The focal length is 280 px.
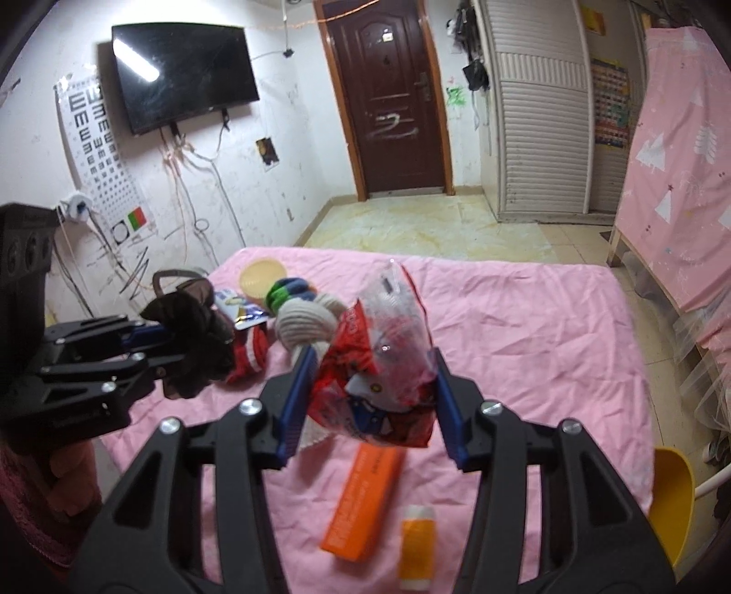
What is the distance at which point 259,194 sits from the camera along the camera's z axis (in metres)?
1.571

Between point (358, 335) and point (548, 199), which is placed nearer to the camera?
point (358, 335)

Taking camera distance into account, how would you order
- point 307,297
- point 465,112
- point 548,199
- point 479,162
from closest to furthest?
1. point 307,297
2. point 548,199
3. point 465,112
4. point 479,162

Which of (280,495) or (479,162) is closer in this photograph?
(280,495)

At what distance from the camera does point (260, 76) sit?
1417 millimetres

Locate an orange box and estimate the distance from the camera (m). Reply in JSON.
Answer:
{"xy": [366, 498], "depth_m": 0.128}

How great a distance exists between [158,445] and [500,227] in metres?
2.095

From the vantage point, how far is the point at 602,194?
60.56 inches

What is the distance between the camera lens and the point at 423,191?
2500mm

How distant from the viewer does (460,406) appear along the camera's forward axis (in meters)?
0.080

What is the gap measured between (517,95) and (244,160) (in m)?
1.731

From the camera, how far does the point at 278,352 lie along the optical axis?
26.3 centimetres

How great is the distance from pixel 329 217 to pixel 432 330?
93.32 inches

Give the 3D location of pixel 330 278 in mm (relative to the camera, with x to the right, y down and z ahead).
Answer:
(-49, -12, 346)

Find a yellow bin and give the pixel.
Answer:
(672, 494)

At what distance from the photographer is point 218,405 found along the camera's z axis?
21.7cm

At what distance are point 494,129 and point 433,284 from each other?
69.44 inches

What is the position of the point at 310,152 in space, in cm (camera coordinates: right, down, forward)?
(-53.0, -120.7, 227.2)

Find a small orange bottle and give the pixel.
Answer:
(416,544)

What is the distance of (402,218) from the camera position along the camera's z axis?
7.182ft
